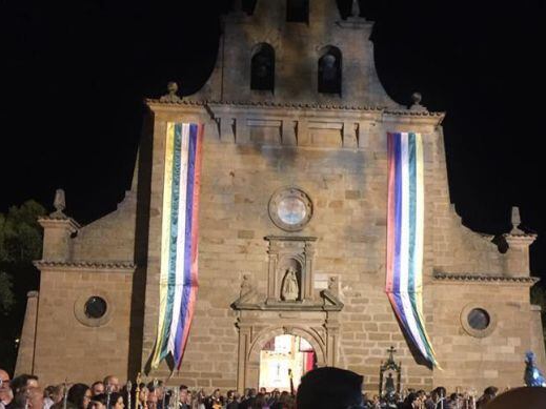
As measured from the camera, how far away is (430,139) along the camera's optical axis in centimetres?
2832

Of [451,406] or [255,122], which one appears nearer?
[451,406]

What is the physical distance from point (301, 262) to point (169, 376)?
4590 mm

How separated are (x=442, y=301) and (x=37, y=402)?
21.4 metres

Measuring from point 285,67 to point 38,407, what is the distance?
21758mm

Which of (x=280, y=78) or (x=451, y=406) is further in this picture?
(x=280, y=78)

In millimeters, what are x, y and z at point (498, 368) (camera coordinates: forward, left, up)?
(27223, -6076, -4430)

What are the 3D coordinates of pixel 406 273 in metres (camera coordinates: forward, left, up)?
(27.11, -3.58, -1.86)

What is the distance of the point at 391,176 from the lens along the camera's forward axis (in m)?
27.9

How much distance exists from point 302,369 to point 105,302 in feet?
19.4

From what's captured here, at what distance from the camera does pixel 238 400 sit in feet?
74.3

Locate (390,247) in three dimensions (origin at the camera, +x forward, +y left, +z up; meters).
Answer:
(27.31, -3.18, -1.16)

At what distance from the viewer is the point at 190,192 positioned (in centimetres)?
2744

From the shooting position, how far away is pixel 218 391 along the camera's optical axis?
26037mm

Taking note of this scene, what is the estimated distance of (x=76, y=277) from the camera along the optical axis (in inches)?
1084

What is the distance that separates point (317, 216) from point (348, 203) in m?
0.95

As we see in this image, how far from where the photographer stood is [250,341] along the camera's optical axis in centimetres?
2664

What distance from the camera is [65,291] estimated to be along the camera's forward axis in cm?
2744

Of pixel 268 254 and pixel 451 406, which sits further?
pixel 268 254

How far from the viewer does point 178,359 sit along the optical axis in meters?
26.2

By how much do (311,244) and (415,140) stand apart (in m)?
4.16
